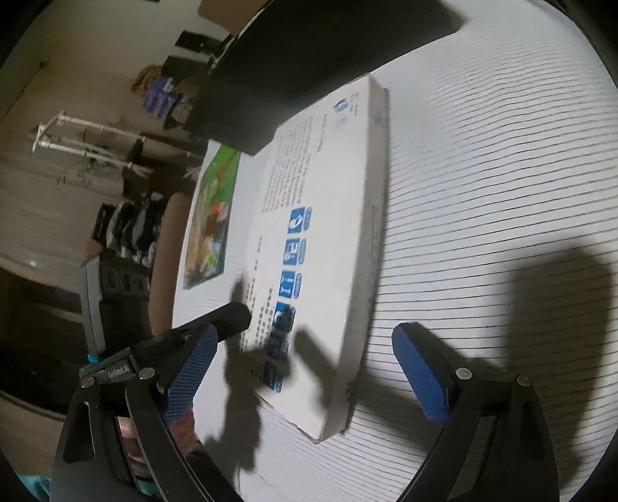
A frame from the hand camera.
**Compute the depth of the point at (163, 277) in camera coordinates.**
94 cm

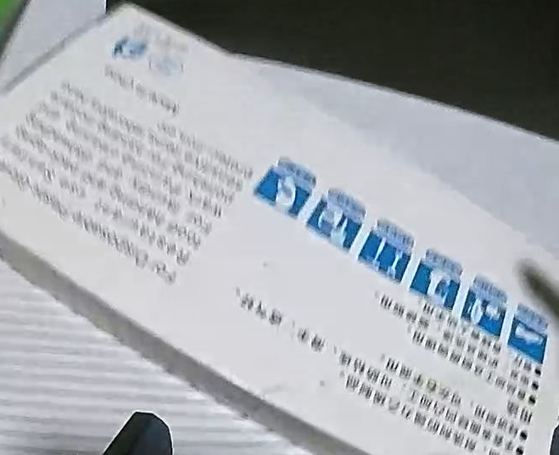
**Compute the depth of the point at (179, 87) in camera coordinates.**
22 cm

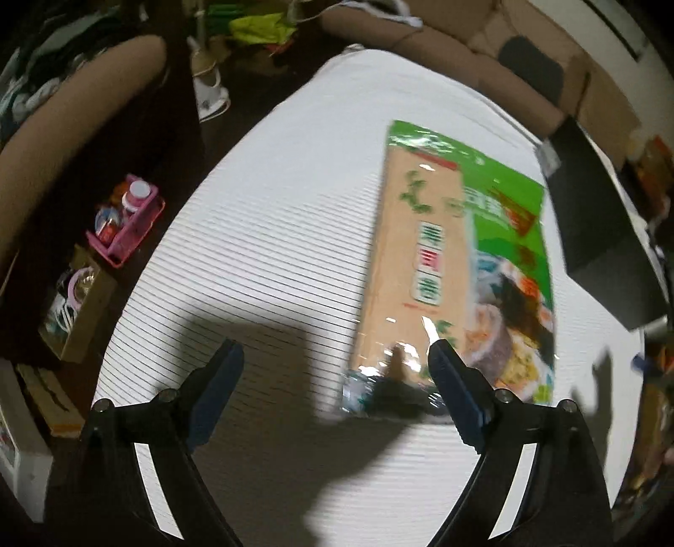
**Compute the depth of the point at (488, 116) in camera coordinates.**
33 cm

